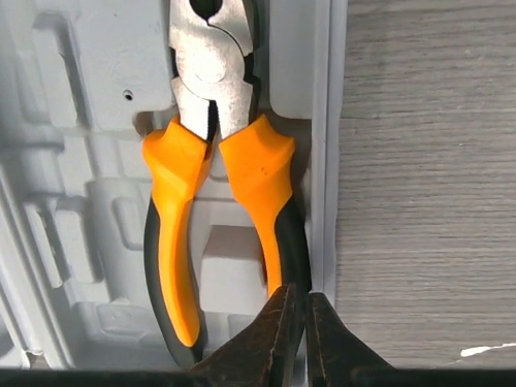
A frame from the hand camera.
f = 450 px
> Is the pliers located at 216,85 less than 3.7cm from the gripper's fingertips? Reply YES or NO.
NO
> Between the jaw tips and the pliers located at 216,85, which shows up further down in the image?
the jaw tips
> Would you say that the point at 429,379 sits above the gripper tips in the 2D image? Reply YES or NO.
NO
